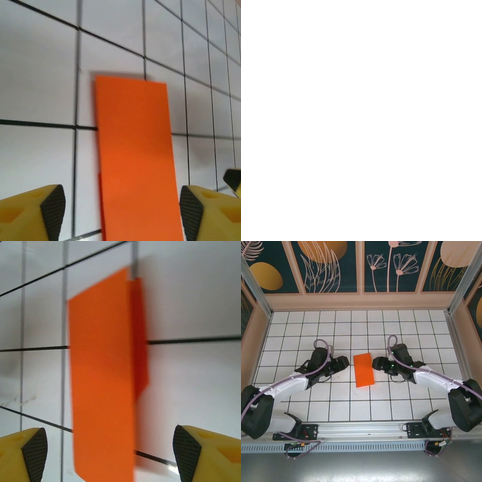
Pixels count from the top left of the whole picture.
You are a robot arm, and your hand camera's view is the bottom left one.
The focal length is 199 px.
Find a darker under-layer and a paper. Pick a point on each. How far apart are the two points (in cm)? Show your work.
Darker under-layer: pixel (141, 341), depth ≈ 17.9 cm
Paper: pixel (103, 391), depth ≈ 18.2 cm
Gap in the image plane ≈ 5.7 cm
Depth gap = 18.2 - 17.9 = 0.3 cm
Total distance = √(gap in the image plane² + depth gap²) = √(5.7² + 0.3²) = 5.7 cm
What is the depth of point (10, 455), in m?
0.066
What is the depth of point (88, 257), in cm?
22.1
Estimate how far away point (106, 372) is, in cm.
18.0
